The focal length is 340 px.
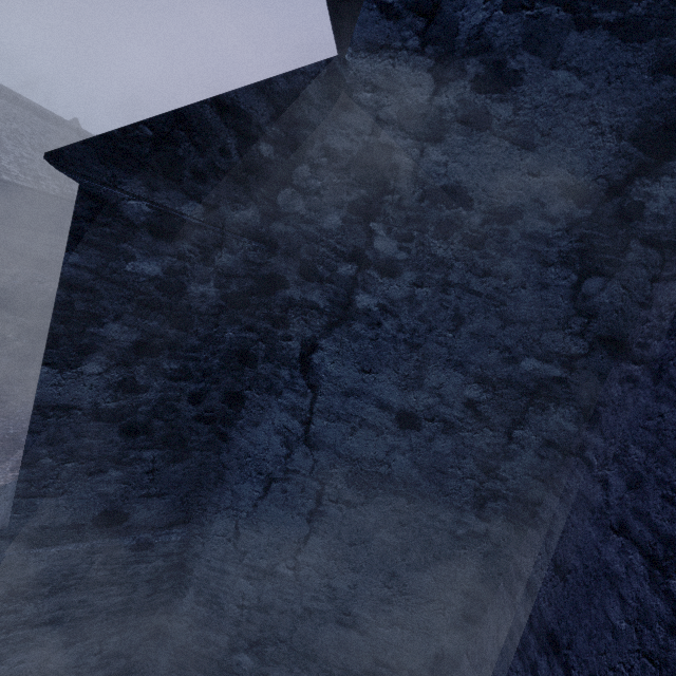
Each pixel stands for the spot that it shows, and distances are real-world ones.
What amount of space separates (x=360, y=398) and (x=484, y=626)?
1.94m

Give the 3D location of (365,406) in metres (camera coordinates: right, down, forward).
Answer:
(0.21, 0.51, 2.54)

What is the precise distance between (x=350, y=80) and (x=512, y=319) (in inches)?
76.6

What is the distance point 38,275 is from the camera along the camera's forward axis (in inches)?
606

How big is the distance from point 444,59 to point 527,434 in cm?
256

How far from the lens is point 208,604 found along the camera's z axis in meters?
2.96

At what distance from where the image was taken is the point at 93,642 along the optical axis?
2795 millimetres

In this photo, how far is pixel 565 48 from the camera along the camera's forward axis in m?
2.08

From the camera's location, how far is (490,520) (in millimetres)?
2492

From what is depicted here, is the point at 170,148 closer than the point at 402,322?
Yes

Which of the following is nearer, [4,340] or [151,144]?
[151,144]

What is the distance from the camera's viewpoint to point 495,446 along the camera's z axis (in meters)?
2.43

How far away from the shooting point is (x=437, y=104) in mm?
2209

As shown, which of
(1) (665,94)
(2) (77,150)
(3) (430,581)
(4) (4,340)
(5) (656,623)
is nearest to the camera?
(5) (656,623)

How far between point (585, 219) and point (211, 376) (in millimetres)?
2780

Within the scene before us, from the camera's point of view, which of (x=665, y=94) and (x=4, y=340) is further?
(x=4, y=340)

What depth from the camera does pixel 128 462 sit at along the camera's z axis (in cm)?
246

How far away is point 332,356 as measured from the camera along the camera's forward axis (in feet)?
8.27

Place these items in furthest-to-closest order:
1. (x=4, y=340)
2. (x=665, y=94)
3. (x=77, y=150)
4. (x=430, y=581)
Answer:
(x=4, y=340), (x=430, y=581), (x=665, y=94), (x=77, y=150)

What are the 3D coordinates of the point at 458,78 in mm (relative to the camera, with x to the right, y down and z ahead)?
(778, -1668, 2174)

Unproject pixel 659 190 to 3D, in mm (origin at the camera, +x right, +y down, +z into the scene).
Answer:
(1996, -914, 2098)

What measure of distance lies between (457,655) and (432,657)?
20cm

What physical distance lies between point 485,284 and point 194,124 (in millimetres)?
2068
